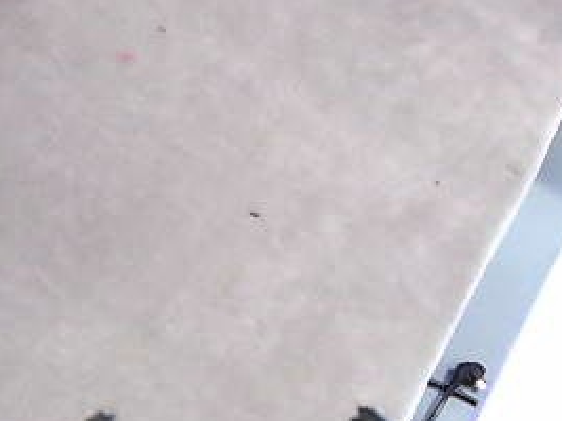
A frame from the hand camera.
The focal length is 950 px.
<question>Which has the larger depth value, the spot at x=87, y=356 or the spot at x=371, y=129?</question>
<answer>spot at x=371, y=129</answer>
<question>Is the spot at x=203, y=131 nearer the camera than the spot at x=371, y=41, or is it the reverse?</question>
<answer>spot at x=203, y=131</answer>
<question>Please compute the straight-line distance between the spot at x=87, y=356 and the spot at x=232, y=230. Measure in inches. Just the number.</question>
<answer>4.5</answer>
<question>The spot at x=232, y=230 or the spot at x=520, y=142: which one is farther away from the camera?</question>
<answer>spot at x=520, y=142</answer>
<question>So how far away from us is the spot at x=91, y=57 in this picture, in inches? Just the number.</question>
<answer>22.8</answer>
